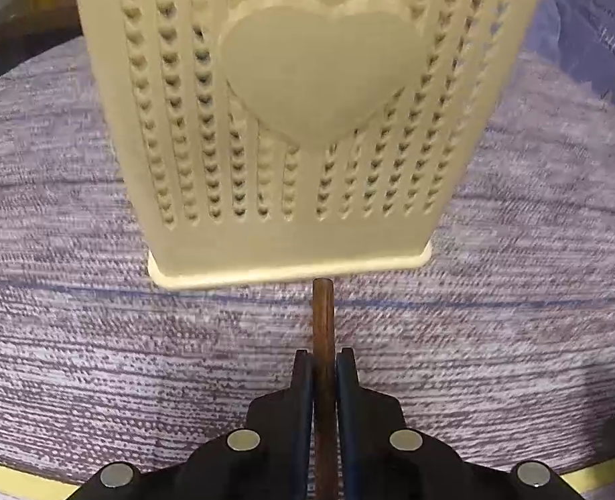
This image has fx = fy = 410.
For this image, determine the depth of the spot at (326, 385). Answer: 0.113 m
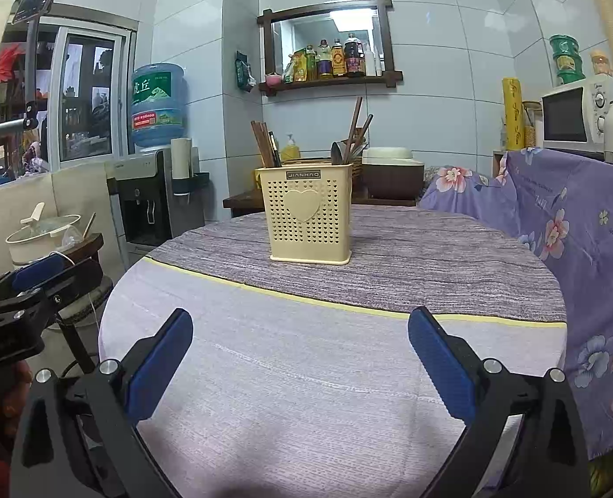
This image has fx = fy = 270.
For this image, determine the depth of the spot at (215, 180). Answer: 1.179 m
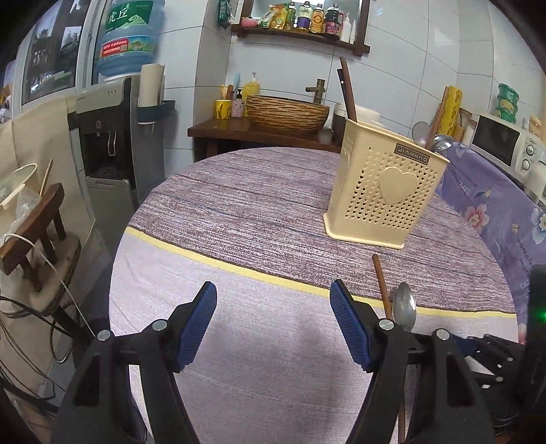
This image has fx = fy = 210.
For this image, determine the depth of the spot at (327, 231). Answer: 0.287 m
